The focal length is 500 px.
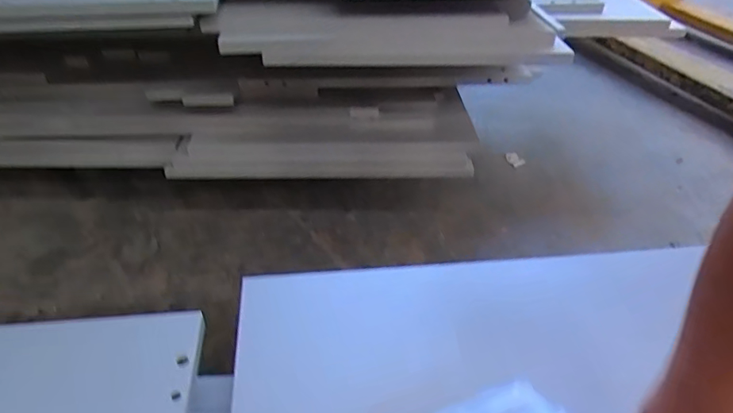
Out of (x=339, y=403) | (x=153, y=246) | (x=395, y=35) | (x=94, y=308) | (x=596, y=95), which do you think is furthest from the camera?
(x=596, y=95)

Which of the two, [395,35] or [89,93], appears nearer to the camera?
[395,35]

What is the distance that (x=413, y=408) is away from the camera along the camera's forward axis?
48.0 cm

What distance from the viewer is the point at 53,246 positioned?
90.8 cm

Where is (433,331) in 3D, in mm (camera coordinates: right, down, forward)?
(67, 125, 503)

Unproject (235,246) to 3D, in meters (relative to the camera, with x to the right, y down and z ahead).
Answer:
(-0.244, 0.075, 0.935)

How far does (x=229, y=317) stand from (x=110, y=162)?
38.8 cm

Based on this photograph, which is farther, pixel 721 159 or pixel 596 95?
pixel 596 95

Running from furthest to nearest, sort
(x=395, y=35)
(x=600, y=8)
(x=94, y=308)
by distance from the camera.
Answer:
(x=600, y=8) → (x=94, y=308) → (x=395, y=35)

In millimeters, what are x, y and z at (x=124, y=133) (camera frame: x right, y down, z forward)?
(-431, -129, 894)

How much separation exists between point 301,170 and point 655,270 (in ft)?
1.861

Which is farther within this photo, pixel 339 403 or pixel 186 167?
pixel 186 167

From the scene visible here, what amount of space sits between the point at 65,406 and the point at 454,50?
2.084 ft

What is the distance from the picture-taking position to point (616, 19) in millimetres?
1059

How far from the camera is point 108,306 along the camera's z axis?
2.689 feet

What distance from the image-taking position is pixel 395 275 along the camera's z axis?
1.636 ft

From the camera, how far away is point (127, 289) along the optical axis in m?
0.836

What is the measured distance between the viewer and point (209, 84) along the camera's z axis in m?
0.854

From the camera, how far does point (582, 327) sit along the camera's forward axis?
52.4cm

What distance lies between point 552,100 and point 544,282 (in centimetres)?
100.4

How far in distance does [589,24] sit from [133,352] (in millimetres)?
1031

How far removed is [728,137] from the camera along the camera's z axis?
127.2cm

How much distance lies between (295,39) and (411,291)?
398mm
